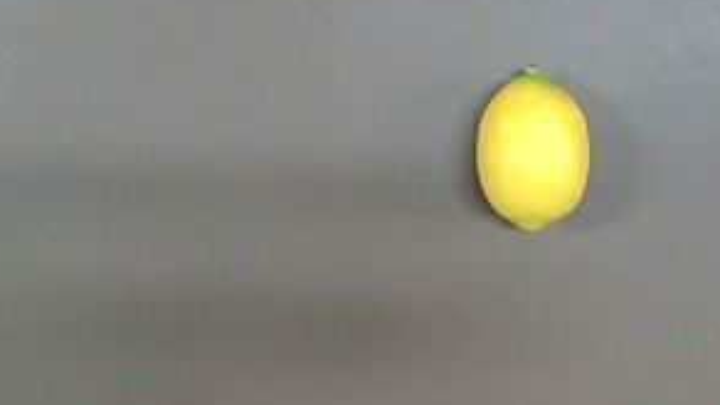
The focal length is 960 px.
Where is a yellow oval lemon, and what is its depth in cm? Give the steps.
Pixel: (533, 149)
Endpoints: (483, 103), (580, 201)
Size in pixels = sqrt((580 - 483)^2 + (201 - 103)^2) = 138 px
True size: about 7.7 cm
Depth = focal length * true size / size in pixels = 960 * 7.7 / 138 = 53.6 cm
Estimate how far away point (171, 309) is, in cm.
59.6
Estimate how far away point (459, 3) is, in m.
0.569
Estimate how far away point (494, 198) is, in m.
0.534
